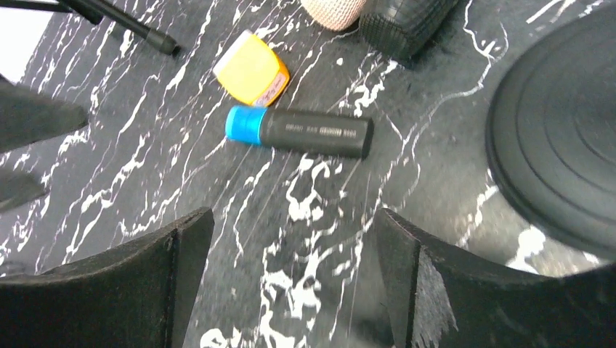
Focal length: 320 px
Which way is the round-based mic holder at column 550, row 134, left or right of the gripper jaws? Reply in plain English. To reach the round-based mic holder at column 550, row 134, the hand has to go right.
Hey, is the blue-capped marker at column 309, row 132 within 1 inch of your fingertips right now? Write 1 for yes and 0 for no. 0
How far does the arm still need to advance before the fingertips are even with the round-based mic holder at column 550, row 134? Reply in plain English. The round-based mic holder at column 550, row 134 lies ahead of the gripper tips, along the gripper axis, by 1.4 centimeters.
